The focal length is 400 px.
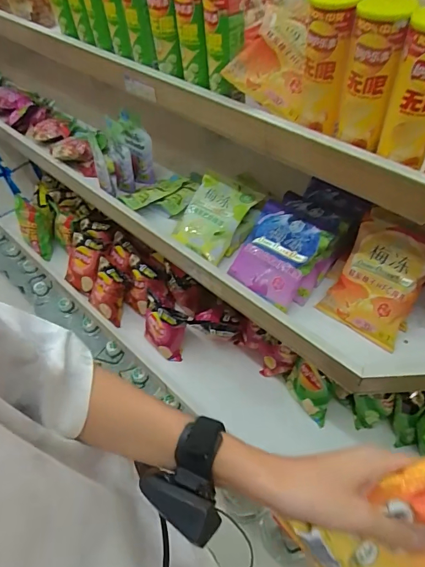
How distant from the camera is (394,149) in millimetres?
550

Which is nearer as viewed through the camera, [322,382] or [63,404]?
[63,404]

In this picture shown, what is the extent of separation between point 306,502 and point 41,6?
1232 mm

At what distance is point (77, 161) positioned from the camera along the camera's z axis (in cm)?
115.0

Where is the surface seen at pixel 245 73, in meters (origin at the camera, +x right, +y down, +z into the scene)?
(0.056, -0.357, 0.677)

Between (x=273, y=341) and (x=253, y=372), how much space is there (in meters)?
0.170

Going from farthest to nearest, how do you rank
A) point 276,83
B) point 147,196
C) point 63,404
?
point 147,196, point 276,83, point 63,404

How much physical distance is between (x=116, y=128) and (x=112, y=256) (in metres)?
0.432

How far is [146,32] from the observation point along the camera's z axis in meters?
0.764

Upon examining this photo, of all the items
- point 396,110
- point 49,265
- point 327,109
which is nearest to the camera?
point 396,110

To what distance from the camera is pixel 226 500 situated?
1.189 meters

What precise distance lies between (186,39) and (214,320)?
2.207ft

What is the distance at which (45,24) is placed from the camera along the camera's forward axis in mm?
1027

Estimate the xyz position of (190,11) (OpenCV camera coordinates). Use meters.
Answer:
(-0.037, -0.448, 0.657)

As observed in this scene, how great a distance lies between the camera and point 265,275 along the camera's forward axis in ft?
2.636

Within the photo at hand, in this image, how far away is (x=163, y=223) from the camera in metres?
1.000

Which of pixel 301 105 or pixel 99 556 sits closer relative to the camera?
pixel 99 556

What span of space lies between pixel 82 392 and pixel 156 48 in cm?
69.8

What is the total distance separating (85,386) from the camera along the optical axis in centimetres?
37.5

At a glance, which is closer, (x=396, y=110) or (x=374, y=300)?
(x=396, y=110)

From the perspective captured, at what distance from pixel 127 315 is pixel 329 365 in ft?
2.517

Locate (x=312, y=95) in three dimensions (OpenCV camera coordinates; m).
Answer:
(0.151, -0.285, 0.603)

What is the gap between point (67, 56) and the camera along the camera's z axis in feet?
3.236
